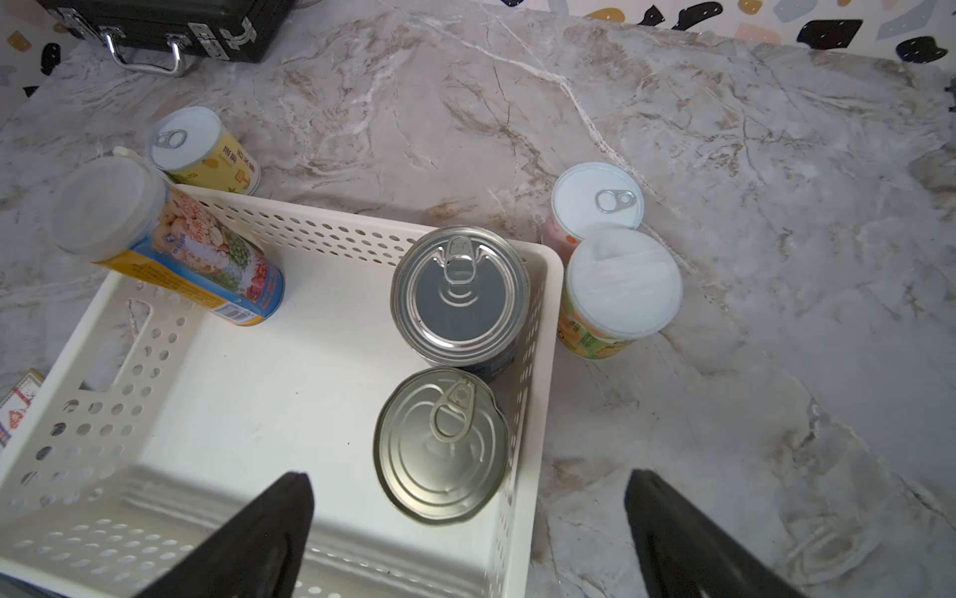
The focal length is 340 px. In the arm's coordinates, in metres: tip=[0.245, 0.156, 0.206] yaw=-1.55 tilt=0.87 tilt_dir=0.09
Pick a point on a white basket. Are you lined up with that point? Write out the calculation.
White basket: at (538, 362)
Spot straight below the gripper: (486, 472)
Gap right in the image ≈ 0.033 m
Gap up in the image ≈ 0.058 m
Image right, in the arm's axes = (cos(yaw), sin(yaw)) = (cos(-1.55), sin(-1.55)) = (0.021, -1.000)
Image up, in the arm's axes = (-sin(yaw), cos(yaw)) = (1.000, 0.021)
Move = gap right × image right + gap up × image up = 0.033 × (0.021, -1.000) + 0.058 × (1.000, 0.021) = (0.059, -0.032) m
New position = tip + move = (0.245, 0.156) + (0.059, -0.032) = (0.304, 0.124) m
Length of the move = √(0.059² + (-0.032)²) = 0.067 m
Lined up (within 0.02 m)? 0.067 ≥ 0.02, so no
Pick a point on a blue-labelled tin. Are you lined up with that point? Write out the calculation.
Blue-labelled tin: at (459, 290)
Spot straight below the gripper: (486, 472)
Gap right in the image ≈ -0.015 m
Gap up in the image ≈ 0.094 m
Image right, in the arm's axes = (cos(yaw), sin(yaw)) = (cos(-1.55), sin(-1.55)) = (0.021, -1.000)
Image up, in the arm's axes = (-sin(yaw), cos(yaw)) = (1.000, 0.021)
Move = gap right × image right + gap up × image up = -0.015 × (0.021, -1.000) + 0.094 × (1.000, 0.021) = (0.094, 0.017) m
New position = tip + move = (0.245, 0.156) + (0.094, 0.017) = (0.339, 0.173) m
Length of the move = √(0.094² + 0.017²) = 0.096 m
Lined up (within 0.02 m)? 0.096 ≥ 0.02, so no
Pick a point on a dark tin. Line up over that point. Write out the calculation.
Dark tin: at (439, 446)
Spot straight below the gripper: (486, 472)
Gap right in the image ≈ -0.025 m
Gap up in the image ≈ 0.011 m
Image right, in the arm's axes = (cos(yaw), sin(yaw)) = (cos(-1.55), sin(-1.55)) = (0.021, -1.000)
Image up, in the arm's axes = (-sin(yaw), cos(yaw)) = (1.000, 0.021)
Move = gap right × image right + gap up × image up = -0.025 × (0.021, -1.000) + 0.011 × (1.000, 0.021) = (0.010, 0.025) m
New position = tip + move = (0.245, 0.156) + (0.010, 0.025) = (0.255, 0.181) m
Length of the move = √(0.010² + 0.025²) = 0.027 m
Already lined up (within 0.02 m)? 0.027 ≥ 0.02, so no
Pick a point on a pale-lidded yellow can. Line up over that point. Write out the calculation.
Pale-lidded yellow can: at (170, 242)
Spot straight below the gripper: (486, 472)
Gap right in the image ≈ -0.203 m
Gap up in the image ≈ 0.122 m
Image right, in the arm's axes = (cos(yaw), sin(yaw)) = (cos(-1.55), sin(-1.55)) = (0.021, -1.000)
Image up, in the arm's axes = (-sin(yaw), cos(yaw)) = (1.000, 0.021)
Move = gap right × image right + gap up × image up = -0.203 × (0.021, -1.000) + 0.122 × (1.000, 0.021) = (0.118, 0.206) m
New position = tip + move = (0.245, 0.156) + (0.118, 0.206) = (0.363, 0.362) m
Length of the move = √(0.118² + 0.206²) = 0.237 m
Already lined up (within 0.02 m)? 0.237 ≥ 0.02, so no
